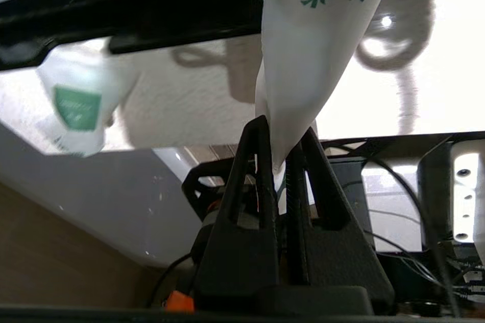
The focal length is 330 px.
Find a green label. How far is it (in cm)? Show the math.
Position in the image: (77, 102)
Opposite edges: (71, 129), (78, 90)
Span in the image = √((78 - 71)² + (129 - 90)²) = 40 px
Real span ≈ 2.8 cm
Distance from the camera = focal length × real span / span in the image = 330 × 2.8 / 40 = 23.1 cm
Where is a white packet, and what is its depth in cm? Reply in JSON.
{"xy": [89, 77], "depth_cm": 21.4}
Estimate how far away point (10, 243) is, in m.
1.18
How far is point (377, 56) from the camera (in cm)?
18.4
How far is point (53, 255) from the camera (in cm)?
131.8
